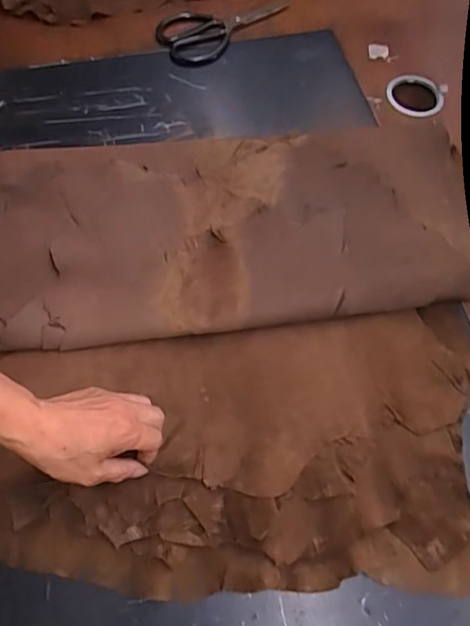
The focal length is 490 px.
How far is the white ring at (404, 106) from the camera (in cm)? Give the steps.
Edge pixels: (385, 96), (444, 96)
Physical span ≈ 9.5 cm
Apparent span = 444 − 385 = 59 px
Depth = focal length × physical span ÷ apparent span = 490 × 9.5 ÷ 59 = 78.9 cm
